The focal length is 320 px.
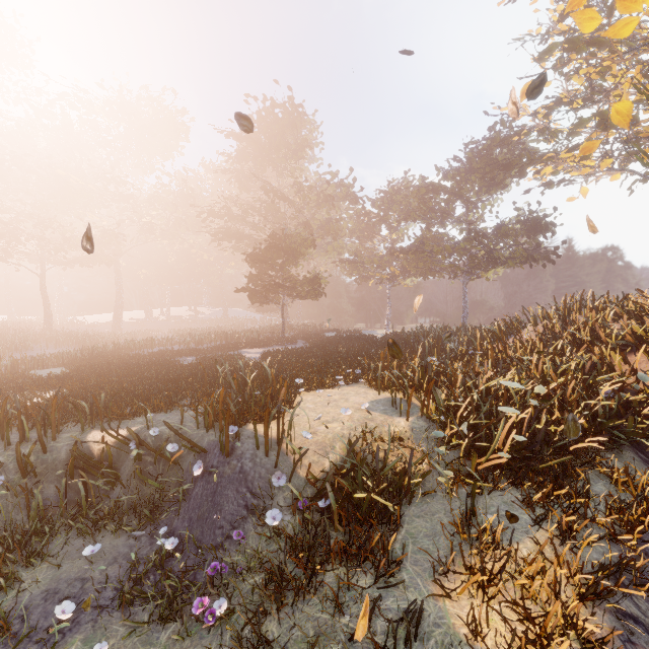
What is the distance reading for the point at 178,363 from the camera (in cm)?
1716

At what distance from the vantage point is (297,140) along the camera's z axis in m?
38.1

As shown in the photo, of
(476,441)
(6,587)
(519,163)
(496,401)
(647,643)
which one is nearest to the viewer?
(647,643)

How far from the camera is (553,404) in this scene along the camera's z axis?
311 inches

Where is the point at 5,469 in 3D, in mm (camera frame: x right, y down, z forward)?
(-6496, 2943, 6609)

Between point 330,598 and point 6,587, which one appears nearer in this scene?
point 330,598

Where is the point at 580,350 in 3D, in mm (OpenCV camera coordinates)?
(7878, 796, 9984)

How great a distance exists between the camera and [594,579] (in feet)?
11.8

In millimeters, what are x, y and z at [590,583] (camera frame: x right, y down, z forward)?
(3010, 2930, 3670)

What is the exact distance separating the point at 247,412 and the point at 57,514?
13.6 feet

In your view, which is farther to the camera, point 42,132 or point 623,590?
point 42,132

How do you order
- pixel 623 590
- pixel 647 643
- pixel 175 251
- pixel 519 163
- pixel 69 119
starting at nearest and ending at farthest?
pixel 647 643 < pixel 623 590 < pixel 519 163 < pixel 69 119 < pixel 175 251

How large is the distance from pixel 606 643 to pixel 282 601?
3302 mm

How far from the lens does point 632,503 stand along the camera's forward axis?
4.84m

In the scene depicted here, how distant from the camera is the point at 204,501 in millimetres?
5680

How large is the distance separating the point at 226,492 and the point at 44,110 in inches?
2310

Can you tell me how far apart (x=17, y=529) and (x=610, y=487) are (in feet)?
34.1

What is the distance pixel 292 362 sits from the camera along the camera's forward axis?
14.4m

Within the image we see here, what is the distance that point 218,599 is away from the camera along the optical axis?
421cm

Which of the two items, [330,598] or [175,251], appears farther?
[175,251]

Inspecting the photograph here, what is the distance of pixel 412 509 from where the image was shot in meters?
5.45

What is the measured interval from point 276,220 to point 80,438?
33.6m

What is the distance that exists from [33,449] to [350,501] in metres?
6.93
